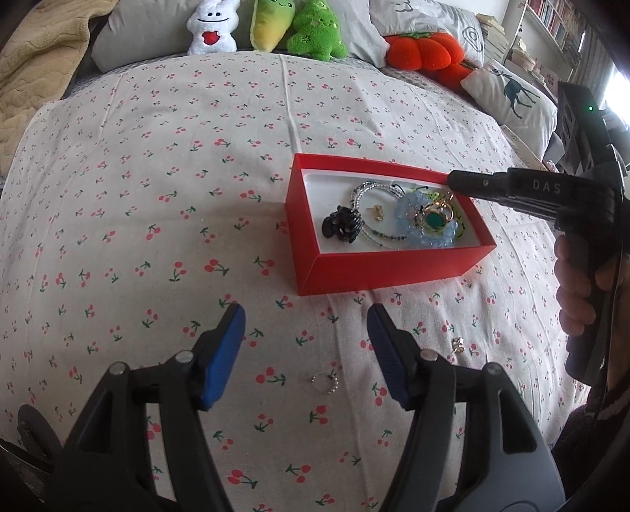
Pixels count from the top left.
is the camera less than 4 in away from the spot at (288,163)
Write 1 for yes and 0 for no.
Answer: 0
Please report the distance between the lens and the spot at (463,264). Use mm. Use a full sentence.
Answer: Seen from the camera, the spot at (463,264) lies at a depth of 187 mm.
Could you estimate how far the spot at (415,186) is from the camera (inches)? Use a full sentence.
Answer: Seen from the camera, the spot at (415,186) lies at a depth of 8.4 in.
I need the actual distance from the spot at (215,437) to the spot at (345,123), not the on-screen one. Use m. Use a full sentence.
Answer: The Euclidean distance from the spot at (215,437) to the spot at (345,123) measures 0.377 m.
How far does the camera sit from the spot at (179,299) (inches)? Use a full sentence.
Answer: The spot at (179,299) is at a depth of 5.9 in.
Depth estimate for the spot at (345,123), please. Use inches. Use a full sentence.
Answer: The distance from the camera to the spot at (345,123) is 12.3 in.
